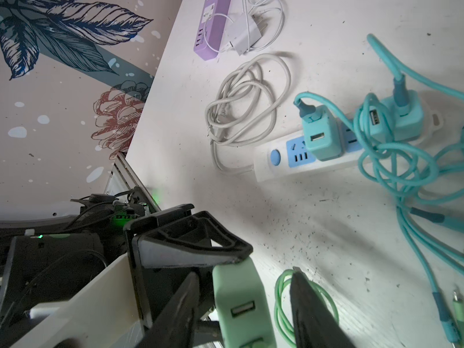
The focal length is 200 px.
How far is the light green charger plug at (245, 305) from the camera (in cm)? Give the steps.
Actual span ≈ 2.6 cm
Edges: (217, 312), (266, 301)
Span in pixels = √((266 − 217)² + (312 − 301)²) = 50 px
Distance from the camera = focal length × actual span / span in pixels = 200 × 2.6 / 50 = 10.4 cm
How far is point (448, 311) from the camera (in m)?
0.166
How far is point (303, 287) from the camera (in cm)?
8.1
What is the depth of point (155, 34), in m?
0.620
